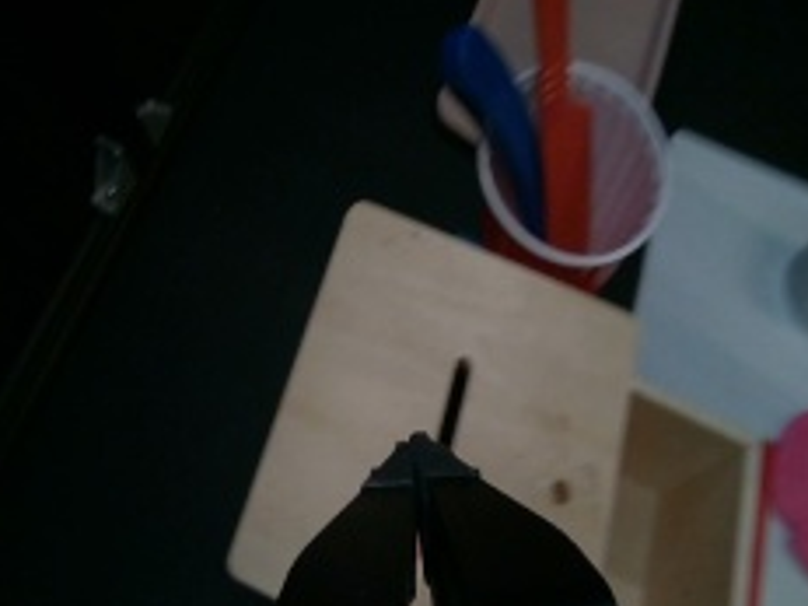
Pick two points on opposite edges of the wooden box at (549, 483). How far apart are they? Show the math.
Actual span ~ 22.2 cm
Opposite edges: (286, 387), (746, 555)
Apparent span = sqrt((746 - 286)**2 + (555 - 387)**2) = 490 px
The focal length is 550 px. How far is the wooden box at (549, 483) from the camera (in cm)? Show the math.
Depth = focal length * actual span / apparent span = 550 * 22.2 / 490 = 24.9 cm
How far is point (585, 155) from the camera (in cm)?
31.5
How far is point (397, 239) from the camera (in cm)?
27.0
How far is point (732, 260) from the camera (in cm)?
38.5
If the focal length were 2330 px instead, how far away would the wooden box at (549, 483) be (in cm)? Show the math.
Depth = focal length * actual span / apparent span = 2330 * 22.2 / 490 = 105.6 cm
